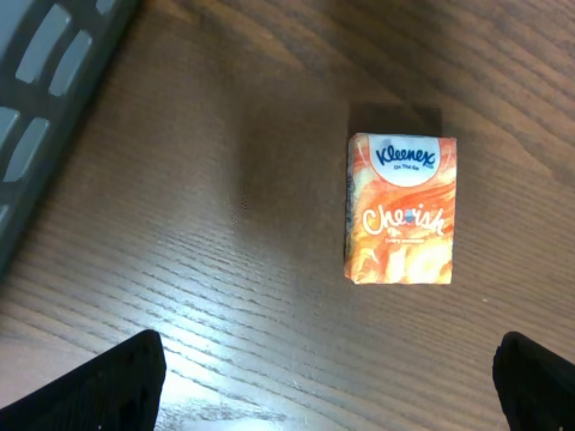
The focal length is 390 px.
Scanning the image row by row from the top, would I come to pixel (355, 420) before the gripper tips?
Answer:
no
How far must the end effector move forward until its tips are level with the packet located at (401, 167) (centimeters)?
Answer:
around 11.0 centimeters
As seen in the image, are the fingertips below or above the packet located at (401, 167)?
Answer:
below
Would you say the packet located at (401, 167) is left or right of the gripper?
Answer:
right
